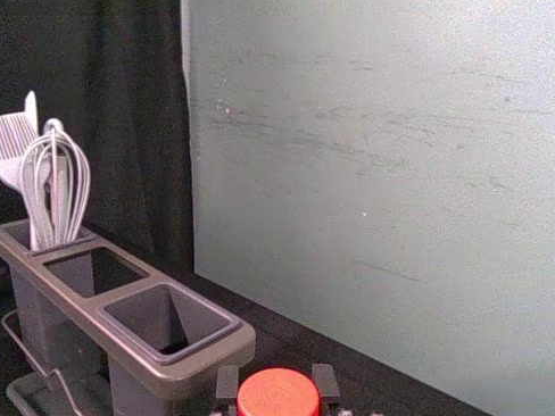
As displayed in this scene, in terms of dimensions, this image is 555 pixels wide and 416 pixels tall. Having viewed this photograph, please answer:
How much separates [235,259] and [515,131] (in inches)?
23.75

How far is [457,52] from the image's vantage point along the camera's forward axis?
63.5 centimetres

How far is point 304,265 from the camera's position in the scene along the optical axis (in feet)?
2.916

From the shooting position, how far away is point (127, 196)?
3.243 ft

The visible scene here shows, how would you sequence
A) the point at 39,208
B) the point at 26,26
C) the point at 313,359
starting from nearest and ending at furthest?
the point at 39,208, the point at 313,359, the point at 26,26

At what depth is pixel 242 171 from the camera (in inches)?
36.41

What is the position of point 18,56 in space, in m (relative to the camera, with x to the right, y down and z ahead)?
(-0.462, -0.272, 0.768)

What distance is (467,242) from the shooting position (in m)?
0.687

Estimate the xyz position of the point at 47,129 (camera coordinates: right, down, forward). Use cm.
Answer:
(-17.5, -6.0, 32.8)

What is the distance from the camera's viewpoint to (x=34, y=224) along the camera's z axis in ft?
1.018

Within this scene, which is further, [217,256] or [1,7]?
[217,256]

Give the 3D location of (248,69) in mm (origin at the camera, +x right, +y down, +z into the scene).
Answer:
(-56, -263, 855)

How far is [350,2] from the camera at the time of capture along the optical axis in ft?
2.316

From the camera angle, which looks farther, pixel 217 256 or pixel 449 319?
pixel 217 256

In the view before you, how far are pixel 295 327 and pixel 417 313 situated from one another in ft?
1.102

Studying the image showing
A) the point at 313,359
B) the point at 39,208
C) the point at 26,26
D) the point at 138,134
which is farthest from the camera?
the point at 138,134

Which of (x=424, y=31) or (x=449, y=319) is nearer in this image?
(x=424, y=31)

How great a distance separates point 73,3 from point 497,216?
31.45 inches

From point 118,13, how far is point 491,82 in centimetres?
66.9

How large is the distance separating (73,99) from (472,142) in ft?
2.340

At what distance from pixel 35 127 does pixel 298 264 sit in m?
0.639

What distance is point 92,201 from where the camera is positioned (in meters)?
0.941

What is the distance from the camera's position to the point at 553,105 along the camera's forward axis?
1.918 ft
